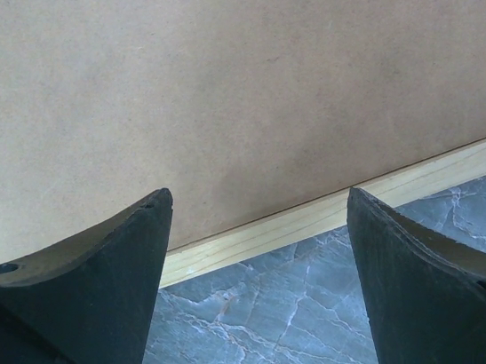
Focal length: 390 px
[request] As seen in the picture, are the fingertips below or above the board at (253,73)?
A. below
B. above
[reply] A.
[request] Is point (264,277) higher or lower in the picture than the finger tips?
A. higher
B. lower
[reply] B.
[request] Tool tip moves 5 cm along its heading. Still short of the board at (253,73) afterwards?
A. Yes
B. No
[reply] A.
